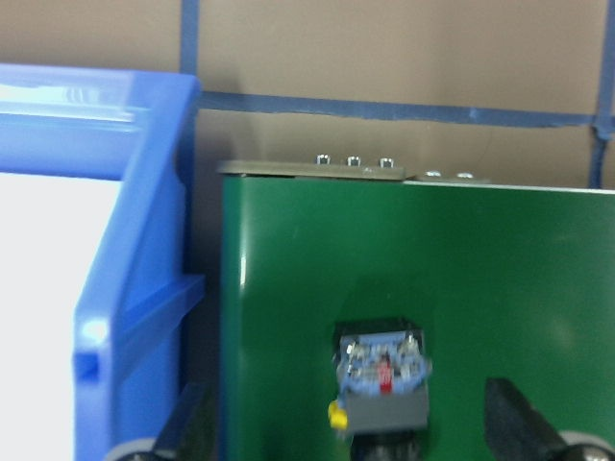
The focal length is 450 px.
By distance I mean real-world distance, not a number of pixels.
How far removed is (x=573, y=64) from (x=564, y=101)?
0.073 feet

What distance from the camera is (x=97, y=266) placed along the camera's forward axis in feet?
0.441

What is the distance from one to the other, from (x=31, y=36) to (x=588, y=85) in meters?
0.330

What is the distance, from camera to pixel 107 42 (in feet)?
0.839

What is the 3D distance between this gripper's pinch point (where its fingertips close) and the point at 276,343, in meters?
0.044

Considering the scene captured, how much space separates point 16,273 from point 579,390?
0.921ft

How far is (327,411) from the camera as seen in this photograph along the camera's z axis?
196 mm

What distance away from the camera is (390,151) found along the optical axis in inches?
10.48

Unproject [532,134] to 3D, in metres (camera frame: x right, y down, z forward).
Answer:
(0.135, -0.059, 0.270)

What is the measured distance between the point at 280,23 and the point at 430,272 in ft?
0.550

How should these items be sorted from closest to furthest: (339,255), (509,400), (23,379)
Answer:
(509,400) < (339,255) < (23,379)

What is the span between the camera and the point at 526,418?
0.118 m

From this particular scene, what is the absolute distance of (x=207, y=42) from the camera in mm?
258

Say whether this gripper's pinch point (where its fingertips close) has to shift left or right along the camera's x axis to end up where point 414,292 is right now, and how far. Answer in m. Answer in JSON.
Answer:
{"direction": "right", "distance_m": 0.033}

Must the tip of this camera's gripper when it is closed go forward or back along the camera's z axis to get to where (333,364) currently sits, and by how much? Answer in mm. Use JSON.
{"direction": "forward", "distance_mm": 34}

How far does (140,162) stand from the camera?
168mm

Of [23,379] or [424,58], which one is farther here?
[424,58]

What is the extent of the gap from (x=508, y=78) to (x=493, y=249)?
0.421ft

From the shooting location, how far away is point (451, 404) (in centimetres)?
19.9

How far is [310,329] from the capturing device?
0.194 metres

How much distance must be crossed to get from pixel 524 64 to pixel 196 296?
0.233 m

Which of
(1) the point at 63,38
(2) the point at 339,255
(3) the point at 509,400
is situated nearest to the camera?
(3) the point at 509,400

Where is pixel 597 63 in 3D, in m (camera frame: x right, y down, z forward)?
(0.174, -0.102, 0.268)

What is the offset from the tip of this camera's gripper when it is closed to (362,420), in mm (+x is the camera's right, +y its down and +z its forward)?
(10, 21, 26)

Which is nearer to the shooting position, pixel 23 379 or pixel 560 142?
pixel 23 379

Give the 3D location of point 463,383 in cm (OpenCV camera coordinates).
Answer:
(6.8, 6.8, 19.9)

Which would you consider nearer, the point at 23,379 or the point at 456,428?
the point at 456,428
